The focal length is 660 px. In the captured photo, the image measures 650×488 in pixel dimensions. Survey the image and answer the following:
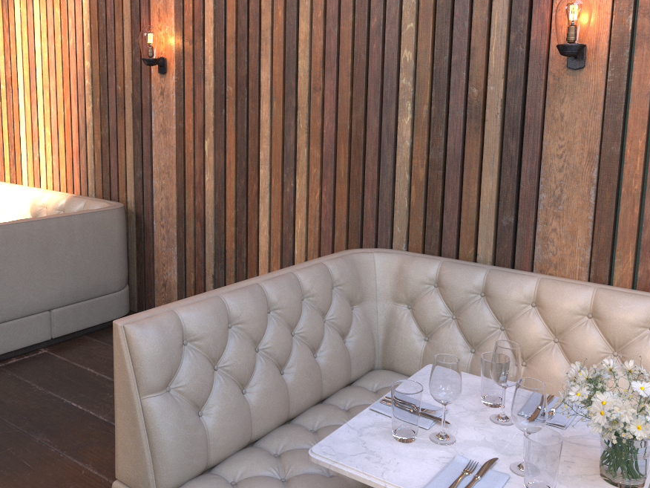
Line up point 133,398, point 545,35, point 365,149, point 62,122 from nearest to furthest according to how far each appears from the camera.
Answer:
point 133,398 → point 545,35 → point 365,149 → point 62,122

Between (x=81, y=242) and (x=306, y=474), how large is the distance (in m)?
2.63

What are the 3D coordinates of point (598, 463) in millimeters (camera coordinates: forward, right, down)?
(1855, 742, 592)

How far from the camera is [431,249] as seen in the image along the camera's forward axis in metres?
3.48

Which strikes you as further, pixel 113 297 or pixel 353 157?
pixel 113 297

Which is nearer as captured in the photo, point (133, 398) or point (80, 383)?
point (133, 398)

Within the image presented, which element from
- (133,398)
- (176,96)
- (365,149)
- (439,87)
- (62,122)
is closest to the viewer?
(133,398)

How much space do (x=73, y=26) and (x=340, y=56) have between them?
8.29ft

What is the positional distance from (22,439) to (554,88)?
299 centimetres

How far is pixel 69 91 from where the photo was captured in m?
5.09

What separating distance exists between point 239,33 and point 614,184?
2.35 meters

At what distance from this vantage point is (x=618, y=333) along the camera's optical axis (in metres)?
2.78

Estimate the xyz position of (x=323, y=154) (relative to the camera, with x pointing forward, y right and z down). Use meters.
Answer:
(3.77, -0.01, -0.52)

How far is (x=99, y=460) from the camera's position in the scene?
3.02m

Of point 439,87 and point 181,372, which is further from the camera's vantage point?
point 439,87

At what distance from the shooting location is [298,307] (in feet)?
9.58

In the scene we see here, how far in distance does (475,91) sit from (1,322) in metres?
3.08

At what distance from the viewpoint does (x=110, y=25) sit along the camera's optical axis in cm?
468

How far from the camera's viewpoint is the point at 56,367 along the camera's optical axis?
3.99 m

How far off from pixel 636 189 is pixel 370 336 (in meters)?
1.39

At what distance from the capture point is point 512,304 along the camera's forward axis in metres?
3.03

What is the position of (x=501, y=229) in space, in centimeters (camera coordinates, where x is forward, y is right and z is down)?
(324, 86, -7)

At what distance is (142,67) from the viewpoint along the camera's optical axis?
4.55m
